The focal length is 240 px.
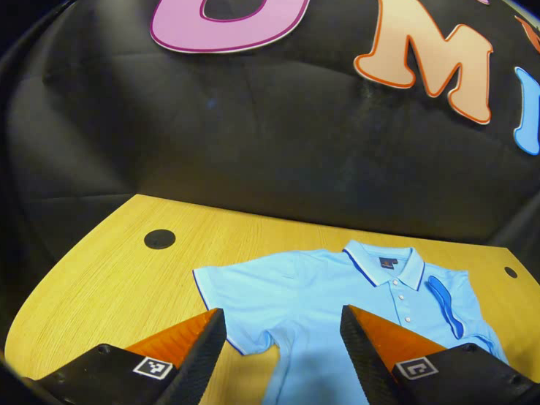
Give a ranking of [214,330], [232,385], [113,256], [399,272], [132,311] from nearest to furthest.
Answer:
[214,330] → [232,385] → [132,311] → [113,256] → [399,272]

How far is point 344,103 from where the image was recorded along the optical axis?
32.3cm

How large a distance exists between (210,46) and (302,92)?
0.173 m

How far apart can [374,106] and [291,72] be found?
144mm

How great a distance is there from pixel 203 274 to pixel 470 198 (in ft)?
1.803

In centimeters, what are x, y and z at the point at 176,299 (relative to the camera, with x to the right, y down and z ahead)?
(-11.2, 12.6, 23.6)

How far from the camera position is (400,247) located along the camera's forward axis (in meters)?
0.415

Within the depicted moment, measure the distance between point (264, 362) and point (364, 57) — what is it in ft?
1.578

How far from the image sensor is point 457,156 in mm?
345

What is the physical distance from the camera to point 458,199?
39.1 centimetres

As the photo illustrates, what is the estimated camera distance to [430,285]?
298mm

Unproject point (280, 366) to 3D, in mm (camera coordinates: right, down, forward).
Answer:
(6, 177, 171)

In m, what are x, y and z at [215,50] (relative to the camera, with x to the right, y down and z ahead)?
(-0.090, -0.273, 0.287)

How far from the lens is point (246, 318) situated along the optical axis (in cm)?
22.3

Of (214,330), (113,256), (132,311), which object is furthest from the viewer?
(113,256)

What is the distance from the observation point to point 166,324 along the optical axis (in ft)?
0.652

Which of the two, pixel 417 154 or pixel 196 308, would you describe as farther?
pixel 417 154

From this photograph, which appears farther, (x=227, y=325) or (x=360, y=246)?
(x=360, y=246)

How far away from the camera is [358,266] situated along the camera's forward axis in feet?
1.137

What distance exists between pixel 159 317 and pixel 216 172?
0.274 metres

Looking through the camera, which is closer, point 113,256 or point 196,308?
point 196,308

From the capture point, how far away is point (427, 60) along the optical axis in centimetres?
26.3

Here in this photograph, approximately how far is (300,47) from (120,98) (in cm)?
31.2
